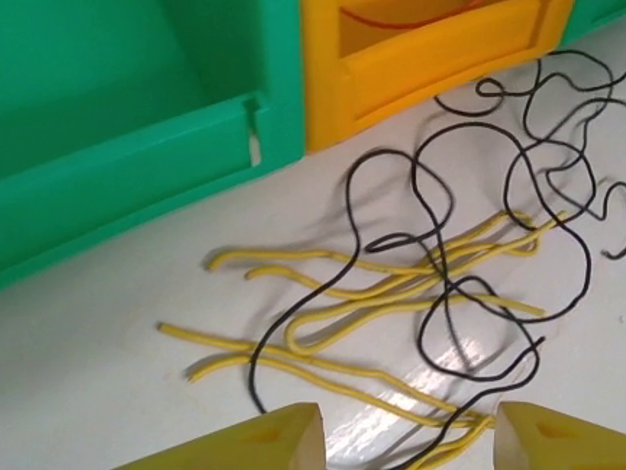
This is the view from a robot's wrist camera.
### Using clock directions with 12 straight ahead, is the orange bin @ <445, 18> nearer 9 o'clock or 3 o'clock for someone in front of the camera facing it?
9 o'clock

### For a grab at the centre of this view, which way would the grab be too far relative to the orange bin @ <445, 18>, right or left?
left

